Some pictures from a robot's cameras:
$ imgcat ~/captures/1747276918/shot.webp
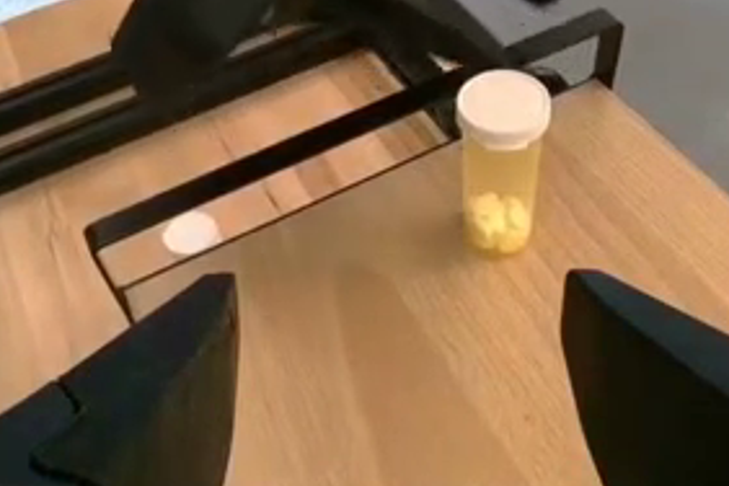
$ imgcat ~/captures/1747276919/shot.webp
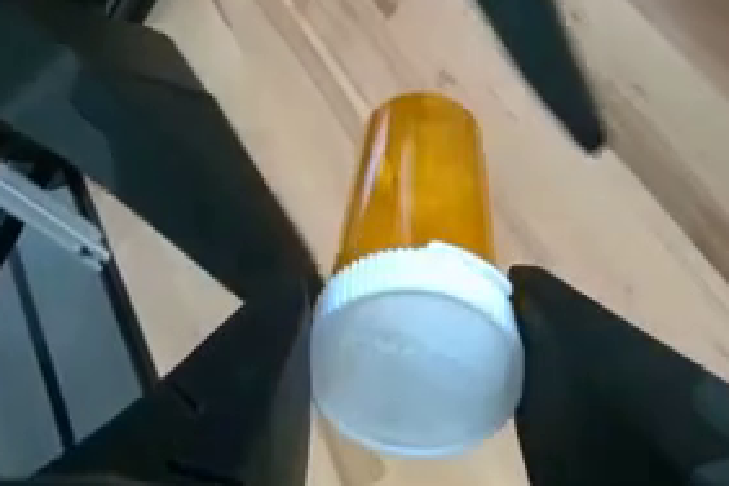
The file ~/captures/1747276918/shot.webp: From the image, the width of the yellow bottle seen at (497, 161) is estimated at 23 millimeters.
